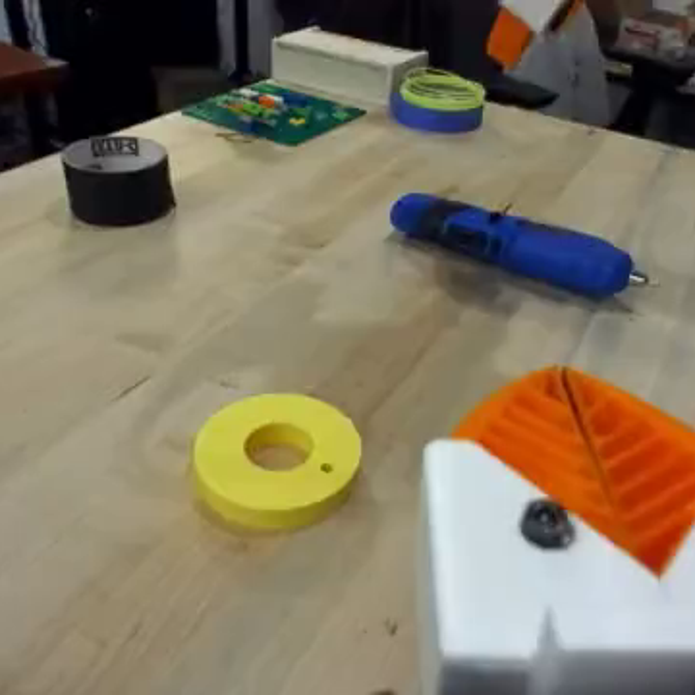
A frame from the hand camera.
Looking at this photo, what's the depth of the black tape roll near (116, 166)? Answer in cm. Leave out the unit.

57.1

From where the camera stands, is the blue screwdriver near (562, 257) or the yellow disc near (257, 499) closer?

yellow disc

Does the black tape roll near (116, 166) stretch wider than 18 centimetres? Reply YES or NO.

NO

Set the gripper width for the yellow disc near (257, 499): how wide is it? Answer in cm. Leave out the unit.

8.5

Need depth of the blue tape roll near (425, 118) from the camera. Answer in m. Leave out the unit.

0.842

